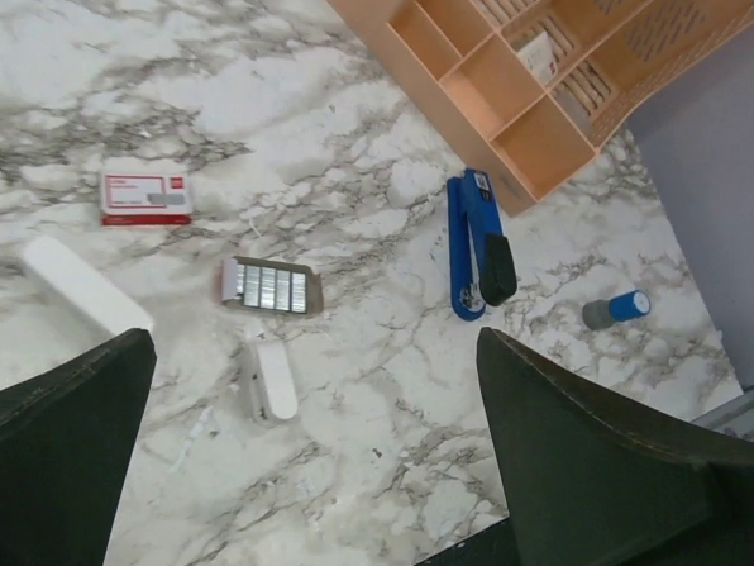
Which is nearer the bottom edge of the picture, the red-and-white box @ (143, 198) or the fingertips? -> the fingertips
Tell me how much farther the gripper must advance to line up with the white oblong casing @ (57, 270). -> 15.1 cm
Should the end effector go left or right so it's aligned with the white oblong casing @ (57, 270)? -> left
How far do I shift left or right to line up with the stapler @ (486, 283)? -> right by 14.2 cm
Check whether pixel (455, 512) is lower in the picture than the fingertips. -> yes
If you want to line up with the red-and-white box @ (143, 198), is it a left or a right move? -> left
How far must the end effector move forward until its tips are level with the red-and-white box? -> 23.5 cm
